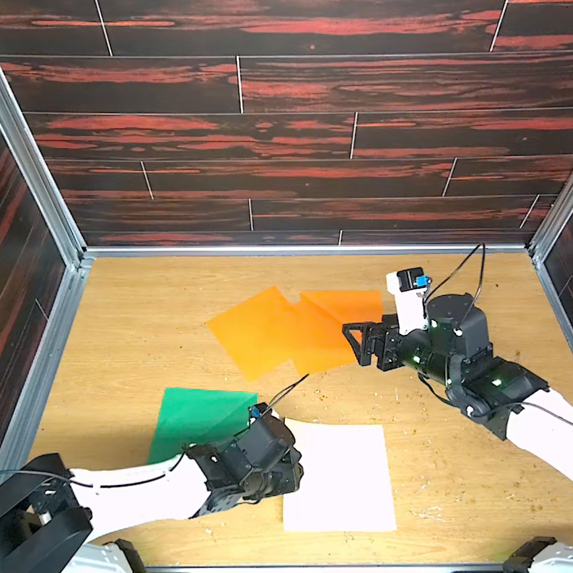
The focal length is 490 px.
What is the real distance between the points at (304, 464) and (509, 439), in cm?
41.7
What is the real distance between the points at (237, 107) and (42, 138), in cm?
42.4
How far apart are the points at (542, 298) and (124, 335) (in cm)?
95.7
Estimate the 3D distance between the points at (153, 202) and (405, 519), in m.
0.857
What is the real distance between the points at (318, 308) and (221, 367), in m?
0.263
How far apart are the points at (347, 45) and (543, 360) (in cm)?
74.1
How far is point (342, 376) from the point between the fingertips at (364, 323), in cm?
24.7
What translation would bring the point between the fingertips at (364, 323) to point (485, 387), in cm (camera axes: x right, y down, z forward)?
10.4, 6.5, -22.2
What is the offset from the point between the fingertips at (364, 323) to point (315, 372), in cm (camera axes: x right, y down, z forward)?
-6.6, 11.3, 22.2
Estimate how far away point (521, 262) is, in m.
1.224
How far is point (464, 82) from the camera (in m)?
0.912
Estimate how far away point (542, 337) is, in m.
1.071
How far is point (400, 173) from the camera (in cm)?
107.1
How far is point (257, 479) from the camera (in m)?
0.702
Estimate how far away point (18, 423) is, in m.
0.997
